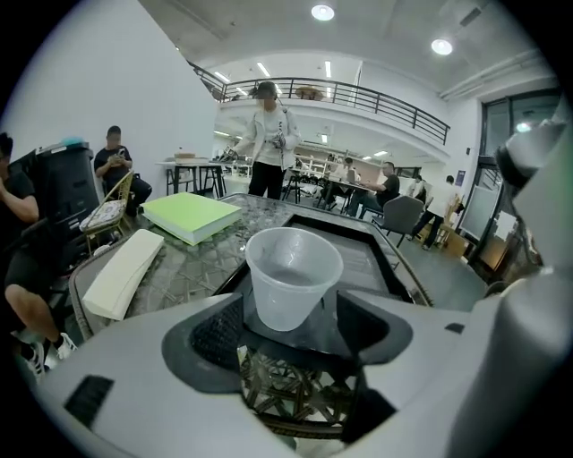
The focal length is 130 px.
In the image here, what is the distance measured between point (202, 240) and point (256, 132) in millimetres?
1483

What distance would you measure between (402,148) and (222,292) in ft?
19.82

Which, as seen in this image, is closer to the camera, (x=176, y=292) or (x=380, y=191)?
(x=176, y=292)

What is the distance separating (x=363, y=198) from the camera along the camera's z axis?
2.14m

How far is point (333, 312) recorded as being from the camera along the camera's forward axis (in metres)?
0.13

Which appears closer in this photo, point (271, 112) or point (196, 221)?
point (196, 221)

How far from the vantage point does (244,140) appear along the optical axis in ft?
4.17

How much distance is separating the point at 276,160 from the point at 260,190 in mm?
370

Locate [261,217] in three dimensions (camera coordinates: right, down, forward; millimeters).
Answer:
(-78, -34, 396)

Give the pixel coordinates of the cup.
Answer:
[291, 278]

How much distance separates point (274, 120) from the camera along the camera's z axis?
3.793ft

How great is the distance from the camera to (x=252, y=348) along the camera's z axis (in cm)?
10.4

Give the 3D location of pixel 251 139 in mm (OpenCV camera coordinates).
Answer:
(-400, -973, 1277)

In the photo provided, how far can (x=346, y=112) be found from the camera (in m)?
2.81

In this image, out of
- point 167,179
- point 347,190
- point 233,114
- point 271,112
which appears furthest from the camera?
point 233,114

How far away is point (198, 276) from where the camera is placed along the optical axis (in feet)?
0.57

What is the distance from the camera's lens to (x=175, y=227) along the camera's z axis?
216 mm

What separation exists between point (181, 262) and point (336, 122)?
16.359 feet
